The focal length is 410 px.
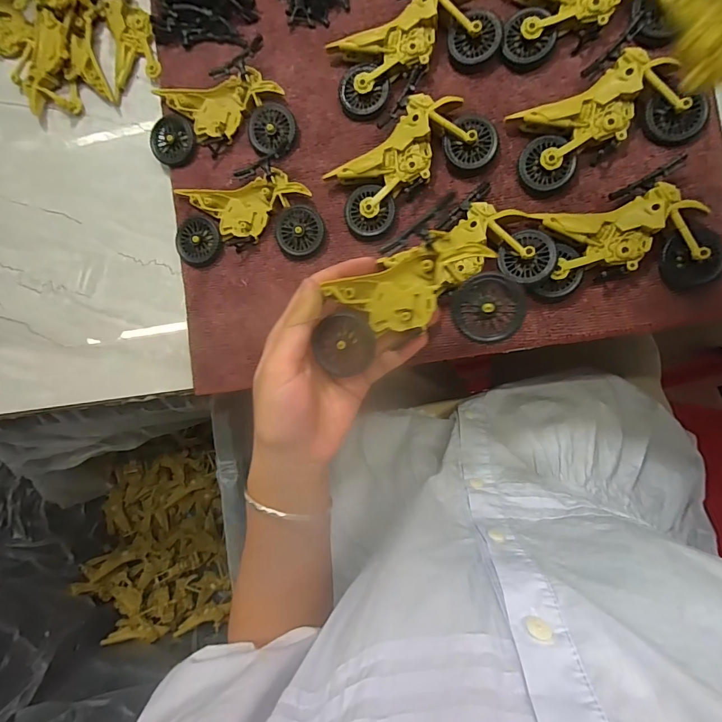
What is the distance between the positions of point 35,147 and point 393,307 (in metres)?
0.36

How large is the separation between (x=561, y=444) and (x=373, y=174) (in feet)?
0.92

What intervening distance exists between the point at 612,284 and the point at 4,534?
787 mm

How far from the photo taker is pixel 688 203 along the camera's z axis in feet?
0.85

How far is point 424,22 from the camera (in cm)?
28.2

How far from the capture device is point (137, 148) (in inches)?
13.27

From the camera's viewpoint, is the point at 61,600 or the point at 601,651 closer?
the point at 601,651

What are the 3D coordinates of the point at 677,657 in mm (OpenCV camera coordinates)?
(132, 123, 170)

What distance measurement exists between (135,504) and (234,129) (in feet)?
2.30

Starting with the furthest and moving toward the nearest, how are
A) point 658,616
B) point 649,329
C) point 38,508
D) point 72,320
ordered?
point 38,508
point 72,320
point 649,329
point 658,616

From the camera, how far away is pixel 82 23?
1.100 ft

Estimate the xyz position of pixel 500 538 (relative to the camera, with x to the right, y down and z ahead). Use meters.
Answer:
(0.093, 0.118, 0.271)

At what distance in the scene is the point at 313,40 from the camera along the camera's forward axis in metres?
0.32

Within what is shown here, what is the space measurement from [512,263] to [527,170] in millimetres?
68

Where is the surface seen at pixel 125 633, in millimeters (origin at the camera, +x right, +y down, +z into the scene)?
(-408, 473, 711)

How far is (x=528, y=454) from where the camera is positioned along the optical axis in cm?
36.5

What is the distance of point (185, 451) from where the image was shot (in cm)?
72.1

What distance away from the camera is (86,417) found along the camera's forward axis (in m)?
0.46

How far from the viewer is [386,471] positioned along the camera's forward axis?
1.435 feet

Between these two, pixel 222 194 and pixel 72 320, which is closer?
pixel 222 194

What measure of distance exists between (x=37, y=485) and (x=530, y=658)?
67.3 cm

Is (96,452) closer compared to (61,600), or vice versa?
(96,452)

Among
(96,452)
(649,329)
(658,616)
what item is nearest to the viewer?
(658,616)
